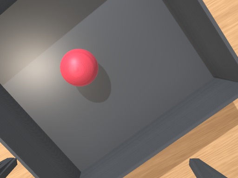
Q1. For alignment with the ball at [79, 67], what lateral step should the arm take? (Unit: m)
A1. 0.031 metres left.

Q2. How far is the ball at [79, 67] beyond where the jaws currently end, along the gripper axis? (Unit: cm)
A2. 9.0 centimetres.

